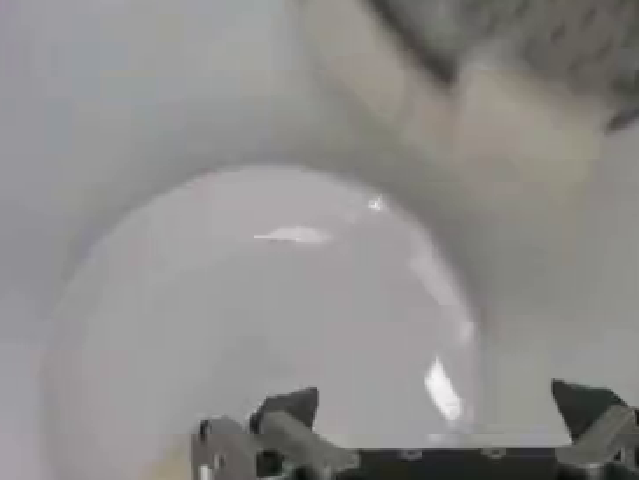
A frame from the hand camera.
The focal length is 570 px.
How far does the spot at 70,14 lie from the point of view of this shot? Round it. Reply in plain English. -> Roughly 16 inches from the viewpoint.
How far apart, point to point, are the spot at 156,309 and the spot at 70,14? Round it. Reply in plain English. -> ~8 inches
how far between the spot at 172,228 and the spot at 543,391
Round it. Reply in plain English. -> Roughly 13 inches in a straight line.
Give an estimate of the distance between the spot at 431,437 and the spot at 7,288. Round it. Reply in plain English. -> 13 inches or so.
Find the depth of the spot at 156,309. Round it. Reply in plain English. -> The depth is 16 inches.
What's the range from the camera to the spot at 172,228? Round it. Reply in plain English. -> Around 16 inches.
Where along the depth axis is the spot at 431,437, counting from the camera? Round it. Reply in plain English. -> Roughly 18 inches.
